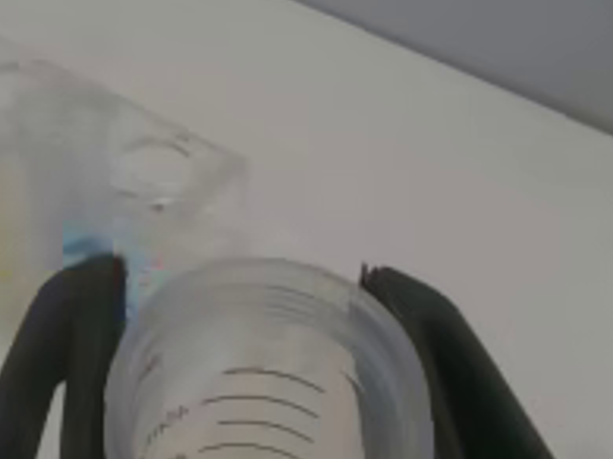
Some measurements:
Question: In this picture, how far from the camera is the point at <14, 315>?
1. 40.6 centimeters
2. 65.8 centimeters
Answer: 1.

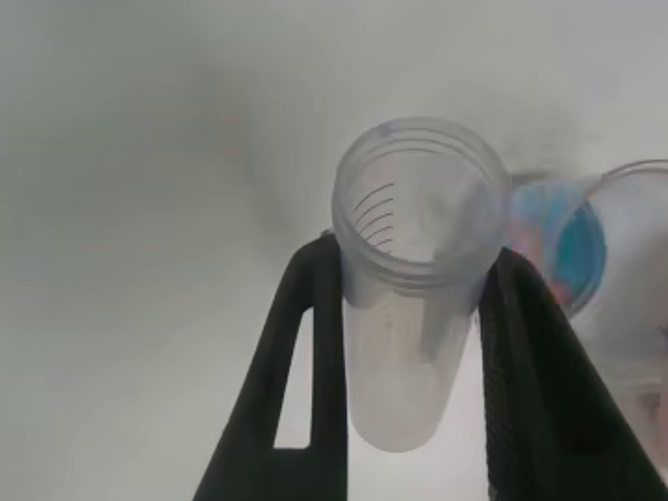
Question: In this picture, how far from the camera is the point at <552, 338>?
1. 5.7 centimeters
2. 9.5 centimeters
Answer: 2.

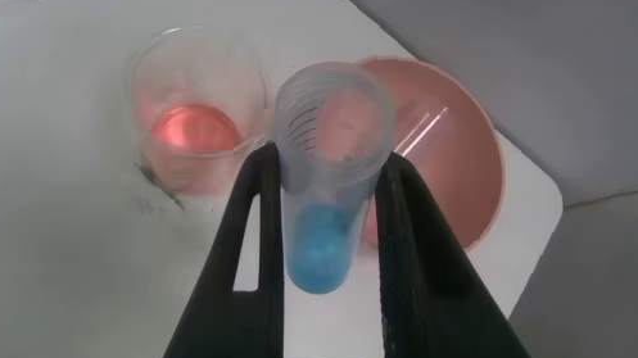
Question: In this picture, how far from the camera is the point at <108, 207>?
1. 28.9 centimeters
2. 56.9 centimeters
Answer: 1.

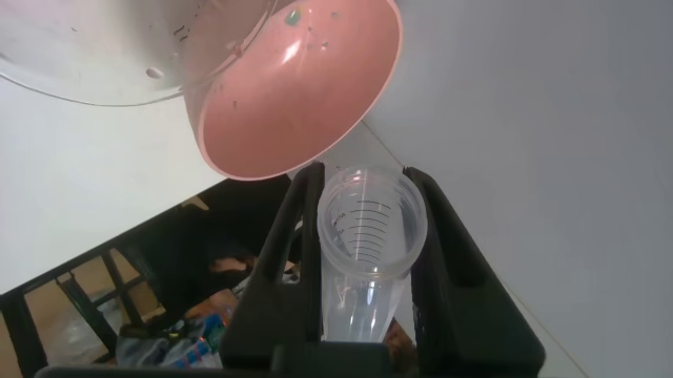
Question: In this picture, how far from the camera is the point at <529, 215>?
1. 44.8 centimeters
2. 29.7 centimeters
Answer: 2.

